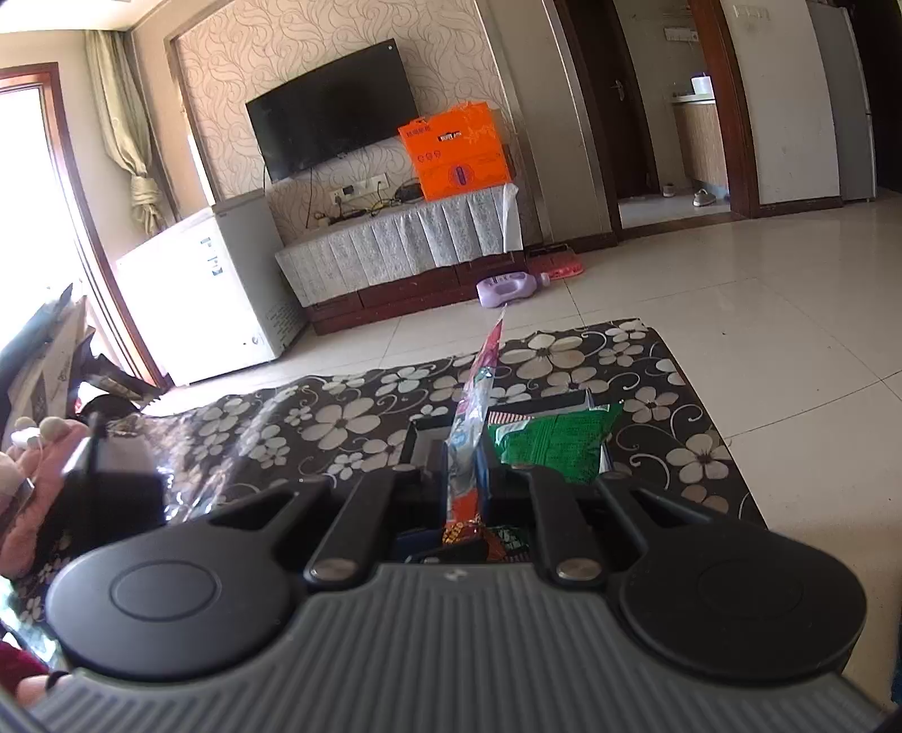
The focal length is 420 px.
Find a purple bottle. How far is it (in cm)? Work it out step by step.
Position in the image: (502, 288)
Edge pixels: (478, 296), (549, 278)
Size in pixels = sqrt((549 - 478)^2 + (296 - 278)^2) = 73 px
Real size: about 33.1 cm
Depth = focal length * real size / size in pixels = 420 * 33.1 / 73 = 190.4 cm
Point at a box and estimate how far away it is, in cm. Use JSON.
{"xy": [455, 151], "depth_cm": 163.7}
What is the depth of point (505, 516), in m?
0.09
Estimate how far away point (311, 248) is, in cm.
190.1
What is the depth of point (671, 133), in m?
2.80
